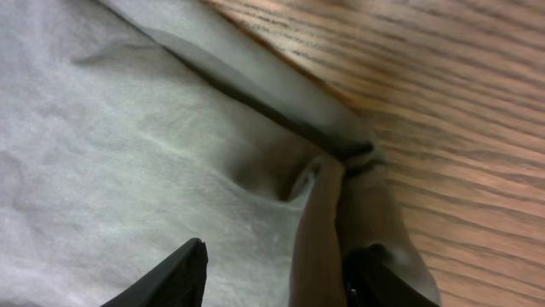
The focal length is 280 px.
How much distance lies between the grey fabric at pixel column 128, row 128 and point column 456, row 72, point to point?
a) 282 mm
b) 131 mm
b

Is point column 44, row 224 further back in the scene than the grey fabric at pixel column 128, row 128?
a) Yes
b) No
a

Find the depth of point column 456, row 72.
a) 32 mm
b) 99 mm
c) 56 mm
b

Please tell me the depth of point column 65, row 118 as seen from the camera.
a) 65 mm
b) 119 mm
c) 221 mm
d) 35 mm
b

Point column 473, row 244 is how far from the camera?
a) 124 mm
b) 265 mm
a

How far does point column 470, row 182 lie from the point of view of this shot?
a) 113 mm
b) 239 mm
a

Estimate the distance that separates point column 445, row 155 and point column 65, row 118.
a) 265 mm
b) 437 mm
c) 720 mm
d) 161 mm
d

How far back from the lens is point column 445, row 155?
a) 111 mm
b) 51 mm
a

